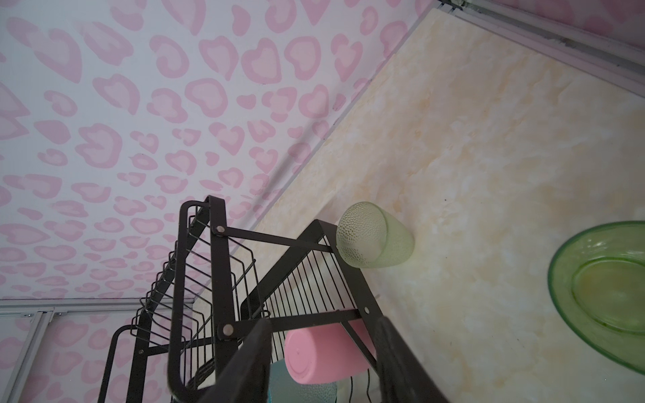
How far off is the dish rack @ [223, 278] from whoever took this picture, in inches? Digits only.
7.9
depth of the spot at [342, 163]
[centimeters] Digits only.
47.4
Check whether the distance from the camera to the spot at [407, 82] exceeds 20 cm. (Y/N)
Y.
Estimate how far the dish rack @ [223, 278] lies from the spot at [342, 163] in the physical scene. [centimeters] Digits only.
33.4
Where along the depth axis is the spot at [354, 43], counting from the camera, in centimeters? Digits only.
43.8
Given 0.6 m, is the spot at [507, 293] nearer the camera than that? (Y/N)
Y.
